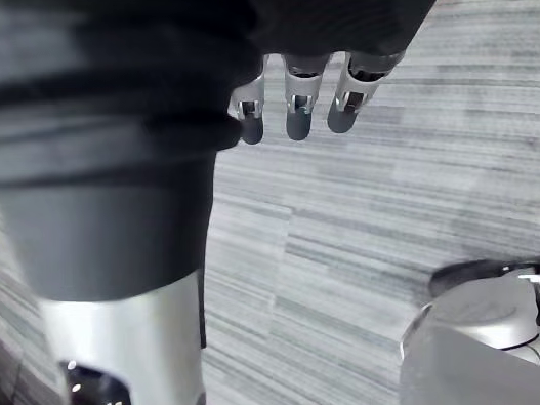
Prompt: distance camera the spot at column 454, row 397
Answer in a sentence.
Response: That's 0.178 metres.

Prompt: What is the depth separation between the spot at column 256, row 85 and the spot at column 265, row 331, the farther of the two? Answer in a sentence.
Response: The spot at column 265, row 331 sits 0.540 metres further back.

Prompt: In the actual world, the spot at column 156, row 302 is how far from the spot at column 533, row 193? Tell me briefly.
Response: Roughly 0.608 metres in a straight line.

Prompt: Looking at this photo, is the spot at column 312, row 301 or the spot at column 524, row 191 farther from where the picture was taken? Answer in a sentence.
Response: The spot at column 312, row 301 is farther.

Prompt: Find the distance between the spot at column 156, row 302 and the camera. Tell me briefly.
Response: Estimated at 0.062 metres.

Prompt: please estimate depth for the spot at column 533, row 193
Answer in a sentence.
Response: It's about 0.488 metres away.

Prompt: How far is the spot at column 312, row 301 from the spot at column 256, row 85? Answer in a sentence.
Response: I'd say 0.565 metres.

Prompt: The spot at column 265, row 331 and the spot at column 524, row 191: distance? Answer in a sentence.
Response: They're about 0.538 metres apart.

